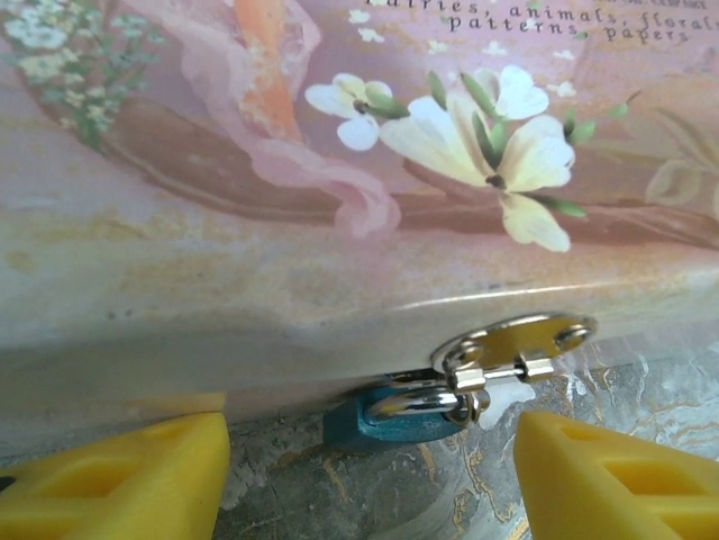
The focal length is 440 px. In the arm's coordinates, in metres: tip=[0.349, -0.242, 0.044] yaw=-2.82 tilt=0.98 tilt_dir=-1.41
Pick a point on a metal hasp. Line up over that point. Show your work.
Metal hasp: pixel (518, 343)
Spot straight below the gripper: (366, 433)
Offset right in the picture ≈ 0.013 m
Offset up in the picture ≈ 0.006 m
Picture right, in the arm's axes = (cos(yaw), sin(yaw)) = (cos(-2.82), sin(-2.82)) = (-0.949, -0.316)
Picture up, in the arm's axes = (-sin(yaw), cos(yaw)) = (0.316, -0.949)
Move = offset right · picture right + offset up · picture up = 0.013 · (-0.949, -0.316) + 0.006 · (0.316, -0.949) = (-0.010, -0.010) m
New position = tip + move = (0.349, -0.242) + (-0.010, -0.010) = (0.339, -0.252) m
Distance to move = √((-0.010)² + (-0.010)²) = 0.014 m
Lined up before moving (within 0.02 m)? 0.014 < 0.02, so yes
